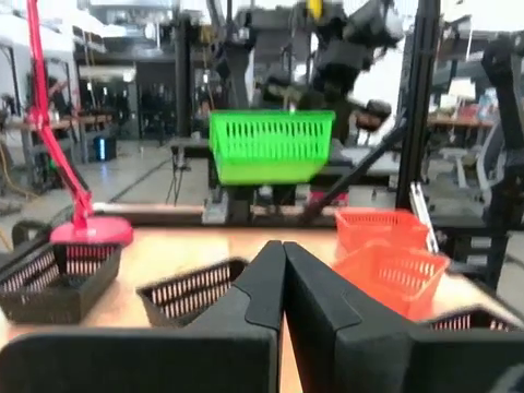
Report the depth value at the green slotted plastic basket at (270, 143). (in inches)
=> approx. 18.8 inches
